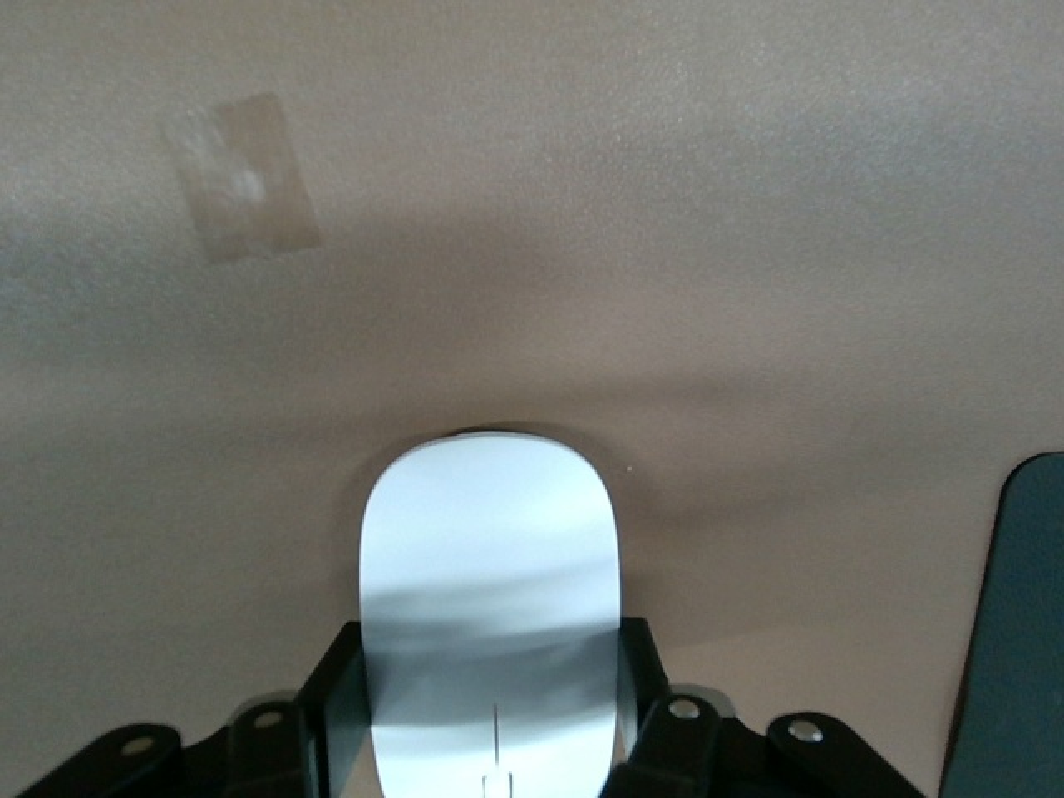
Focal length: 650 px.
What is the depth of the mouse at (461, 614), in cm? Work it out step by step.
Physical size ≈ 5.9 cm
Edge pixels: (359, 614), (619, 614)
Size in pixels = 619 - 359 = 260 px
Distance from the camera = focal length * physical size / size in pixels = 650 * 5.9 / 260 = 14.8 cm
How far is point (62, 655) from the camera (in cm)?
15.4
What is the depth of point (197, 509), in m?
0.15
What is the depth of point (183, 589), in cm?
15.3
